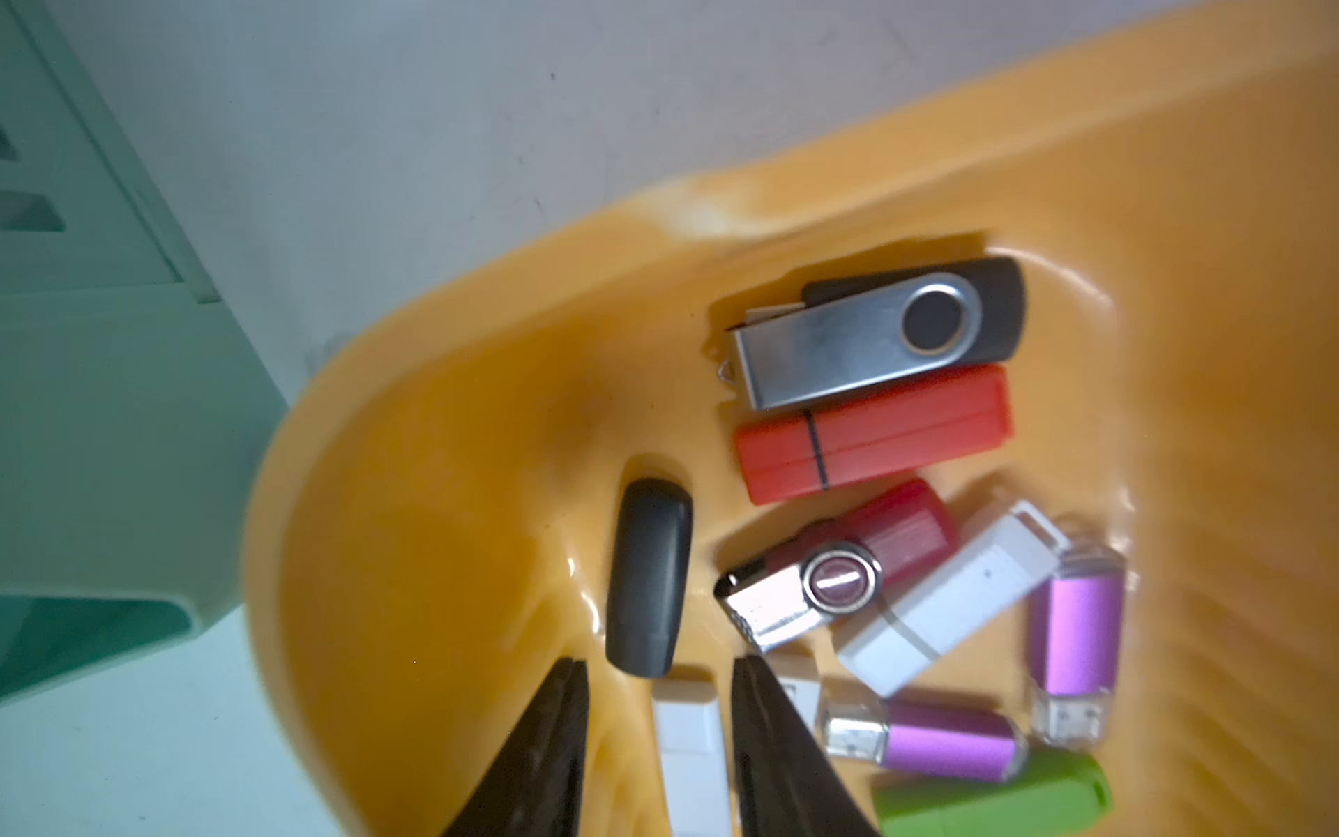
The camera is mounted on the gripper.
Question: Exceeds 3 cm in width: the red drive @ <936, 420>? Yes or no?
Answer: no

